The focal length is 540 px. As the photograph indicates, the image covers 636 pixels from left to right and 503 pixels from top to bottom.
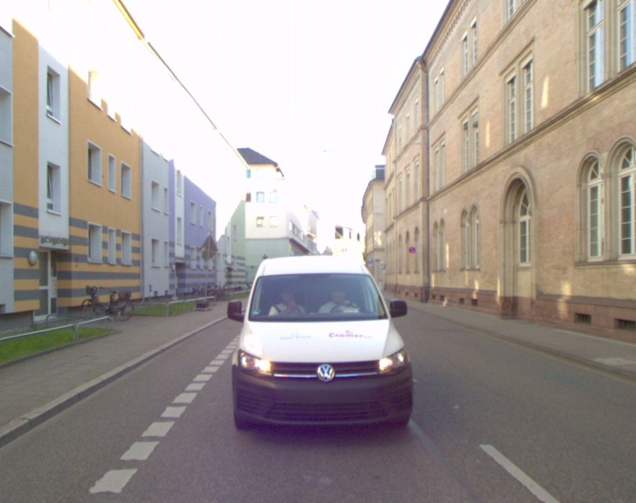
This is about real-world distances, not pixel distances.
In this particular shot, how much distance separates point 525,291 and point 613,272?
6.39 m

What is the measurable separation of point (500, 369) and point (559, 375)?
0.96 m

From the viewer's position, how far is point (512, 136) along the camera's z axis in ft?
65.7

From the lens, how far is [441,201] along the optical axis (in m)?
29.1

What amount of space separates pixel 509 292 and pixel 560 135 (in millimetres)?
6170

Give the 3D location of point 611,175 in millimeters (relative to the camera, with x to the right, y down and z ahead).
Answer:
(6734, -1730, 13228)

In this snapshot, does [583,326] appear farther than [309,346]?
Yes

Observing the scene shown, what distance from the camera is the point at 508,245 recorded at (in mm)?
19857

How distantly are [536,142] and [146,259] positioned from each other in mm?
16281

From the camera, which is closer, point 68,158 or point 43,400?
point 43,400

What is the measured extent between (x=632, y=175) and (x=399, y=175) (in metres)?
28.4

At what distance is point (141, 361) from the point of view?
10.1 metres

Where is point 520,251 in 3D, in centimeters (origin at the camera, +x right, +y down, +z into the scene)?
(705, 2, 1974)

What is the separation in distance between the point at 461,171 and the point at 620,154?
12.6m

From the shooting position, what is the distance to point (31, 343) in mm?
11035

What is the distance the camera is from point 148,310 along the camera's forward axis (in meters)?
20.1

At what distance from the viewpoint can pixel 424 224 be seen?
31801mm

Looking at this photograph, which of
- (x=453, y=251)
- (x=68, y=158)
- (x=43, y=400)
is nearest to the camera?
(x=43, y=400)

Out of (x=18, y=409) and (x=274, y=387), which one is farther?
(x=18, y=409)

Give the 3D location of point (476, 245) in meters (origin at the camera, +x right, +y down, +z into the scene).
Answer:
(6.68, -0.21, 23.85)

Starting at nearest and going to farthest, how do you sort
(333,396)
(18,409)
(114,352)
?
(333,396) < (18,409) < (114,352)

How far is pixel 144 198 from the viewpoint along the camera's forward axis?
78.0 ft

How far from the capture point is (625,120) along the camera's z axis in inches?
499
